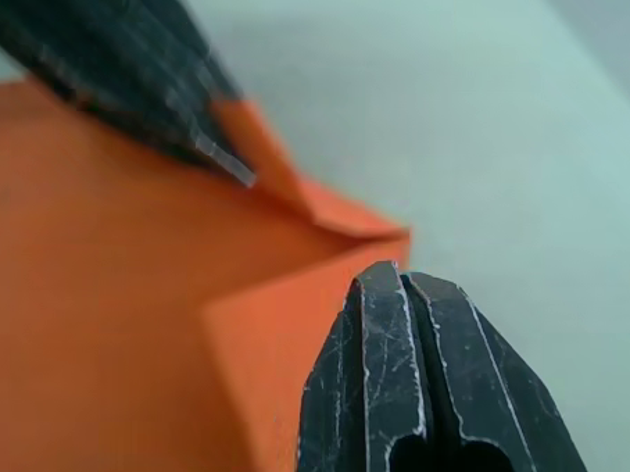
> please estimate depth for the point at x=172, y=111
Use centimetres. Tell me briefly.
Roughly 11.7 centimetres.
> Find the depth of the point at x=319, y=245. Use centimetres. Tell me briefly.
Estimated at 14.0 centimetres.
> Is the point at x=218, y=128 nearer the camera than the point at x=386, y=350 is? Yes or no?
no
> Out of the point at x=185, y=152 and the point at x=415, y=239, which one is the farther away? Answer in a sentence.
I think the point at x=415, y=239.
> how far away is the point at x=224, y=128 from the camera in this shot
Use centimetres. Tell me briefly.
12.6 centimetres.
